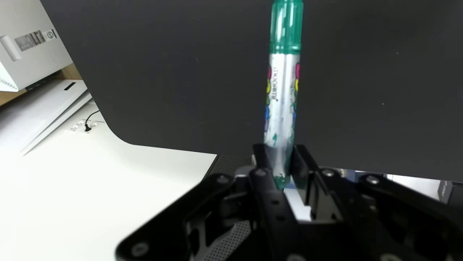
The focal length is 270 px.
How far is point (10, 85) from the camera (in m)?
1.14
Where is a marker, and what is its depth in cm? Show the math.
Location: (275, 125)
Endpoints: (266, 92), (297, 94)
Apparent size = √((297 − 266)² + (94 − 92)²) = 31 px
Actual size ≈ 1.8 cm
Depth = focal length × actual size ÷ apparent size = 270 × 1.8 ÷ 31 = 15.7 cm
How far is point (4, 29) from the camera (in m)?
1.08
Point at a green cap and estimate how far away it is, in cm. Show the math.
Location: (285, 28)
Endpoints: (271, 25), (301, 27)
Apparent size = √((301 − 271)² + (27 − 25)²) = 30 px
Actual size ≈ 1.7 cm
Depth = focal length × actual size ÷ apparent size = 270 × 1.7 ÷ 30 = 15.3 cm
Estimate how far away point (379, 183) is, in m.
0.12
